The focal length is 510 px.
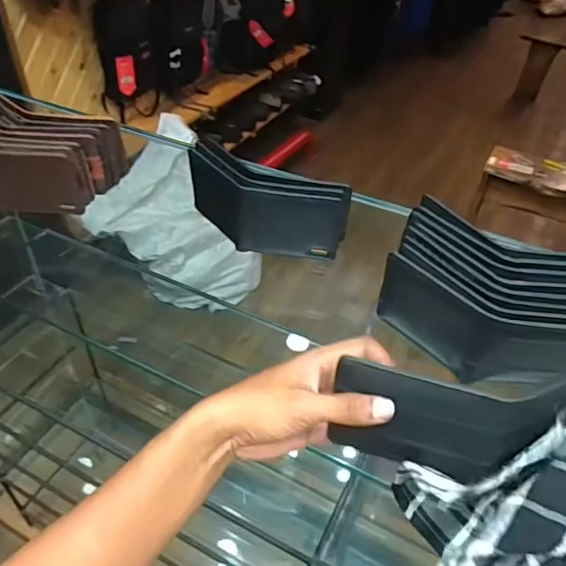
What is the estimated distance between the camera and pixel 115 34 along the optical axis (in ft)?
5.991

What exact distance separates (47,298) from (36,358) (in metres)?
0.159

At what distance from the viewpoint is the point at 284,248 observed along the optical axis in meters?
0.607

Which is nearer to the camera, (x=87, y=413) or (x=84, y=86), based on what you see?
(x=87, y=413)

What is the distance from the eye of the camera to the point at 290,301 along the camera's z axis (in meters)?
2.165

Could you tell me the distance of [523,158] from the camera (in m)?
2.228

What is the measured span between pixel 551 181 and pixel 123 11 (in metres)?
1.822

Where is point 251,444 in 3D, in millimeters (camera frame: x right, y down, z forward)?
(-24, 122, 383)

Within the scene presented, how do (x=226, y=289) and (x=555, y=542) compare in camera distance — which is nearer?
(x=555, y=542)

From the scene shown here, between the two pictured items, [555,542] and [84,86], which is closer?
[555,542]

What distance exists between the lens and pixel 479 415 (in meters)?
0.350

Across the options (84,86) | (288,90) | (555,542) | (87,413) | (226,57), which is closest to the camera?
(555,542)

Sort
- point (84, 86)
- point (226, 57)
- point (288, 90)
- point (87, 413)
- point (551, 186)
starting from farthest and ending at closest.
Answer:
point (288, 90) > point (226, 57) > point (551, 186) > point (84, 86) > point (87, 413)

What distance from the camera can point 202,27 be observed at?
81.58 inches

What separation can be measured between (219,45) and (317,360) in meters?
2.229

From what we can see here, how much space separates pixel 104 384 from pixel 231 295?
713mm

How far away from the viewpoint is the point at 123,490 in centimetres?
36.0

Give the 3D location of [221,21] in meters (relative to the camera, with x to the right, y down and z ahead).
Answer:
(-0.256, -1.085, 2.104)

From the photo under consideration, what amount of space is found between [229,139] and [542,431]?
2354 mm

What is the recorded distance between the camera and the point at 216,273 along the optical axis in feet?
6.615

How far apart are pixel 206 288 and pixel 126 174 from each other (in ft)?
1.706

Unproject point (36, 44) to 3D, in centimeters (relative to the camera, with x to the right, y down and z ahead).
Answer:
(-77.6, -75.1, 159.7)

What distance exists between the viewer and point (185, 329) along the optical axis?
71.12 inches
